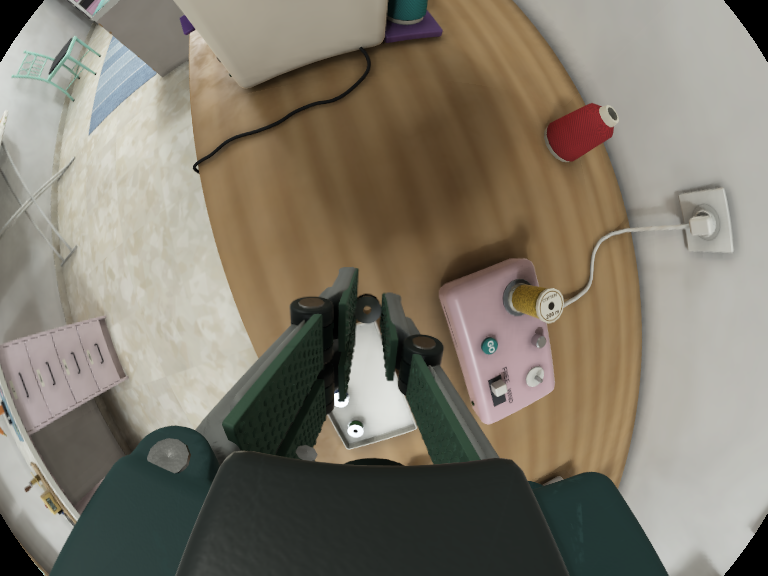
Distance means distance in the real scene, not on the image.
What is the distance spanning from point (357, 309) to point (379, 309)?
16 millimetres

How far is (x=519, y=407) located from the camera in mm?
274

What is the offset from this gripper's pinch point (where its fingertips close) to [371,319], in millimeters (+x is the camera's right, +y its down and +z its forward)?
(1, 1, 19)

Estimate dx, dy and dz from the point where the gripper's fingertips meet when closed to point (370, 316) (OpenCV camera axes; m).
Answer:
(0.000, -0.002, 0.019)

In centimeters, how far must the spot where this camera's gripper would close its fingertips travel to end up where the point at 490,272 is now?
15.5

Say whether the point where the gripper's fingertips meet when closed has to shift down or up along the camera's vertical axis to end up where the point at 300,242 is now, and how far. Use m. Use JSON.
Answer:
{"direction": "up", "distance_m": 0.074}

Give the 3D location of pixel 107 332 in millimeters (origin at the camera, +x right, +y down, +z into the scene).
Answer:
(-1723, 277, 1016)

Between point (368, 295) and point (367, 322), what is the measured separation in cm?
2.1

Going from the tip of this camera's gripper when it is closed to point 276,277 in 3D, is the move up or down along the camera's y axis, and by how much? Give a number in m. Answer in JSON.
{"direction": "up", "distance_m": 0.034}

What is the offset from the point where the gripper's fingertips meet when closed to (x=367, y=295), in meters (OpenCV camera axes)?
(-0.002, -0.017, 0.027)

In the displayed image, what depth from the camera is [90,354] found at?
81.6 cm

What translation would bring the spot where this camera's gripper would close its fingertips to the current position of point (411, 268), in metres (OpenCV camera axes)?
(0.042, -0.044, 0.131)

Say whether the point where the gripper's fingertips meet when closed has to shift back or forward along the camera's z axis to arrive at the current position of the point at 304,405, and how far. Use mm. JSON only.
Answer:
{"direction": "back", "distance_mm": 73}

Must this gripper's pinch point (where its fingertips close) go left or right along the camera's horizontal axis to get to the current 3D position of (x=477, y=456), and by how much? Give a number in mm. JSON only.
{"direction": "right", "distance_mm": 37}

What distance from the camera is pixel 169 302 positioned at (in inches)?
41.07

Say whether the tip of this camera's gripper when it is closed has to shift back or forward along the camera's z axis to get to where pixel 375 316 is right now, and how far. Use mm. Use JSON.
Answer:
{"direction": "forward", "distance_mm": 19}

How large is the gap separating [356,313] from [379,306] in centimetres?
1.7

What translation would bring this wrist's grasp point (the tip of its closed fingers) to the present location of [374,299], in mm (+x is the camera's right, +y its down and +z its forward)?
(3, -14, 17)

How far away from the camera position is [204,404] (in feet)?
3.62

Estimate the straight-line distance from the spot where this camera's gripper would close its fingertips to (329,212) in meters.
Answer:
0.17
